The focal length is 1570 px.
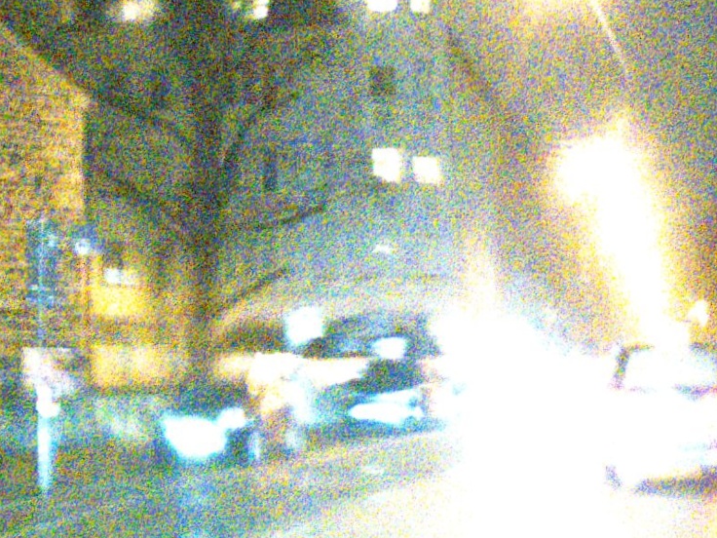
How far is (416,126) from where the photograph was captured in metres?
67.3

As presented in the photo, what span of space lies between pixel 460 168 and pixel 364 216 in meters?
4.80

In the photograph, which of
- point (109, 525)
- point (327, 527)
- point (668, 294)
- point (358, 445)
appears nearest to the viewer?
point (327, 527)

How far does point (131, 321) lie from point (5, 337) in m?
38.5

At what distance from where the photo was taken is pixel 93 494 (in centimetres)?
2180

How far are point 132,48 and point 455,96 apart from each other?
1442cm

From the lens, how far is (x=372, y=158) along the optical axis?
67.4m

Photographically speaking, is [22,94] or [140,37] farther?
[140,37]

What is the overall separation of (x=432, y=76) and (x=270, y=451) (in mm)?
44252

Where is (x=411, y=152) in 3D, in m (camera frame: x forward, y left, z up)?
(67.15, -2.29, 4.68)

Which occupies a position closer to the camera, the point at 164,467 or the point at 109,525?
the point at 109,525

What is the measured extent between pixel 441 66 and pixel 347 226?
7.71m

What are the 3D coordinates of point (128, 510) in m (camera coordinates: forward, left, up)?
(19.05, 2.77, -2.77)

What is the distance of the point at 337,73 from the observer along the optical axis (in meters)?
68.4

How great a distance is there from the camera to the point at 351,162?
6837 centimetres

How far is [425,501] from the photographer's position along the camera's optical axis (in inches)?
733

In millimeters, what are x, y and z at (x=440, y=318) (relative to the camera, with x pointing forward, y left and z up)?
(67742, -3548, -2001)

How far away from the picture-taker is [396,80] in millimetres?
67555

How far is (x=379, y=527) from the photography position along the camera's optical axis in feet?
52.2

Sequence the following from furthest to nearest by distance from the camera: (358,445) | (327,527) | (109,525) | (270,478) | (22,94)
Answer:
(358,445) → (22,94) → (270,478) → (109,525) → (327,527)

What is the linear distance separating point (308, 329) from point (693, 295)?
14.1m

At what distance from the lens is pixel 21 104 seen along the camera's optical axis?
3241 cm

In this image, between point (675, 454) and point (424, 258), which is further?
point (424, 258)
